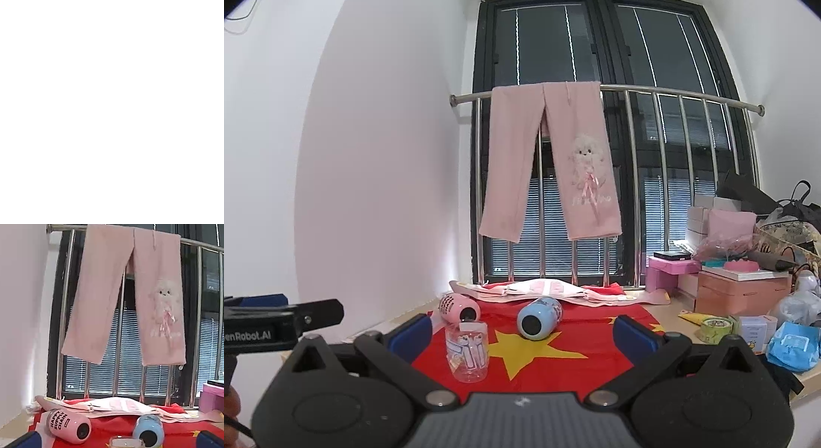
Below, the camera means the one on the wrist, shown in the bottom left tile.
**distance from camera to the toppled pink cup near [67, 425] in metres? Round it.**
0.6

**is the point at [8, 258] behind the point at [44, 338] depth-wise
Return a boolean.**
False

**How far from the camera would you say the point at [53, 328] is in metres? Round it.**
1.2

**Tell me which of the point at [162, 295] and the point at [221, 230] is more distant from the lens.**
point at [221, 230]

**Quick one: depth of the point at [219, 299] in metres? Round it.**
1.2

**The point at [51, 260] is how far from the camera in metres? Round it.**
1.2

